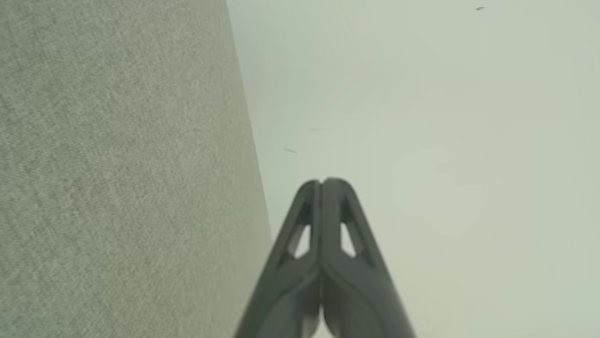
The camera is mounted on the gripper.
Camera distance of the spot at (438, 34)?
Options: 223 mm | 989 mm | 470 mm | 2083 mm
470 mm
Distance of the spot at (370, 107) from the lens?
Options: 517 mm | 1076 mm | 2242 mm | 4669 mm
517 mm
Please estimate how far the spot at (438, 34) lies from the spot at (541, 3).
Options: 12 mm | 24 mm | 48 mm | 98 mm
98 mm
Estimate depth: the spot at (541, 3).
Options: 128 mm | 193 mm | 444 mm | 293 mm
444 mm
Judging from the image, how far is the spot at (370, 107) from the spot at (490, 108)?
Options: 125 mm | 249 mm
125 mm
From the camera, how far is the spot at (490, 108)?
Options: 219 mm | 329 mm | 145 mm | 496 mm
496 mm
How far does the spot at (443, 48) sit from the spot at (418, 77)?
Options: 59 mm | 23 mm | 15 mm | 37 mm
37 mm
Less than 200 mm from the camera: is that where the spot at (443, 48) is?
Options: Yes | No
No
